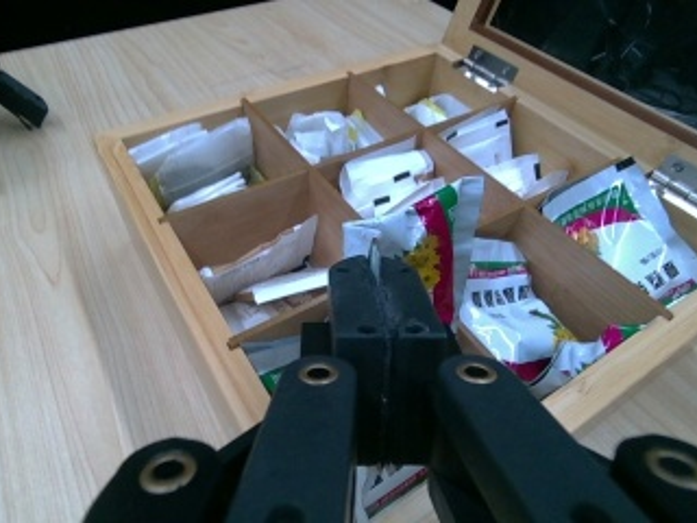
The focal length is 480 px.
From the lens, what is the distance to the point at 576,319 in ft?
0.680

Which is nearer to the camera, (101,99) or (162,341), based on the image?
(162,341)

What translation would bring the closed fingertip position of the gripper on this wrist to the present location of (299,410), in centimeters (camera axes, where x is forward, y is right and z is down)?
(-5.1, -1.1, 1.3)

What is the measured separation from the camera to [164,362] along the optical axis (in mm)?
231

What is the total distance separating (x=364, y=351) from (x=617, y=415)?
205 millimetres

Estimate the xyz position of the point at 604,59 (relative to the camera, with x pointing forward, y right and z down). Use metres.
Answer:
(1.558, 0.828, -0.653)

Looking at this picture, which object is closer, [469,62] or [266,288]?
[266,288]

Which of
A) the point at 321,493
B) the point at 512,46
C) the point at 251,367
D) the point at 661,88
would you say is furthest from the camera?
the point at 661,88

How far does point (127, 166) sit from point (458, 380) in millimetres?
197

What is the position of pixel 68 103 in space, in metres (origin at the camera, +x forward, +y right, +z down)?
(0.382, -0.233, -0.131)

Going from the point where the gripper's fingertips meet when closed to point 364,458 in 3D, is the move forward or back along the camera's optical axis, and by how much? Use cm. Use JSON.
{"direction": "back", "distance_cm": 3.3}

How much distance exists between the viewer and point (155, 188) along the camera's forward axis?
0.775 feet

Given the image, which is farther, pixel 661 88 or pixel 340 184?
pixel 661 88

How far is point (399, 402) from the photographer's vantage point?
0.256 feet

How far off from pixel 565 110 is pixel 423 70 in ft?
0.314

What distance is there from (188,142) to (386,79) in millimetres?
137

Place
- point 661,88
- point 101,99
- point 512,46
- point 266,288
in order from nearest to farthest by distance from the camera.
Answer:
point 266,288
point 512,46
point 101,99
point 661,88

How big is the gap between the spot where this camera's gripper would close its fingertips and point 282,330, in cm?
5.8

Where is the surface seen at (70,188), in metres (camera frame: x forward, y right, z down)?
(0.314, -0.189, -0.050)

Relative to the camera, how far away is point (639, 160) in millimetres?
242

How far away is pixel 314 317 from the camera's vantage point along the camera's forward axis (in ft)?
0.550

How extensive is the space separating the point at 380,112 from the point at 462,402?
23.4 cm

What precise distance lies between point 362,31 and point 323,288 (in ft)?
1.315

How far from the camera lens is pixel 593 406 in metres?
0.149

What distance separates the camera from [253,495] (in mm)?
48

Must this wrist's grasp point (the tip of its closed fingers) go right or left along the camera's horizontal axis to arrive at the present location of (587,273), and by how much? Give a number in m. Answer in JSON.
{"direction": "right", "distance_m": 0.093}

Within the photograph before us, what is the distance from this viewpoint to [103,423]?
0.209m
